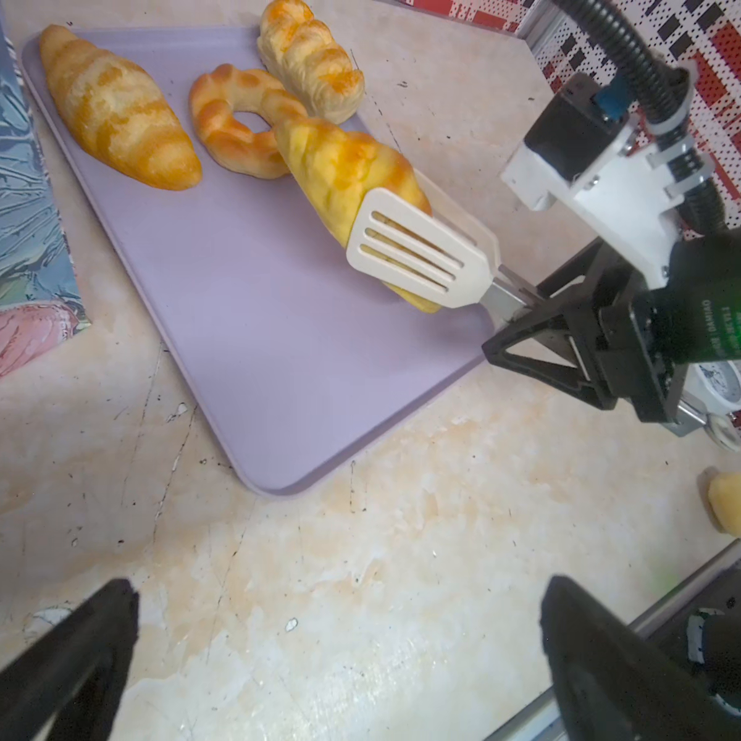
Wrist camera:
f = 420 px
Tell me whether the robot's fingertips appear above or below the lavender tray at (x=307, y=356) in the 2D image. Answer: below
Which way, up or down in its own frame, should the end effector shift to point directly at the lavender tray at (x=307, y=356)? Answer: down
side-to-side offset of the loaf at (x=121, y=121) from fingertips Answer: left 14.4 cm
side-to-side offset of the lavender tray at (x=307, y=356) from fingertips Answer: left 2.0 cm
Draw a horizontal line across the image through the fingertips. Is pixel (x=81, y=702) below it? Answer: yes
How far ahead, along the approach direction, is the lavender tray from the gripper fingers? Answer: 22.3 cm
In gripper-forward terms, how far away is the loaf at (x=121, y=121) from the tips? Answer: 26.4 cm
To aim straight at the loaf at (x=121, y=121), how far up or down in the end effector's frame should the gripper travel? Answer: up 10.0 cm
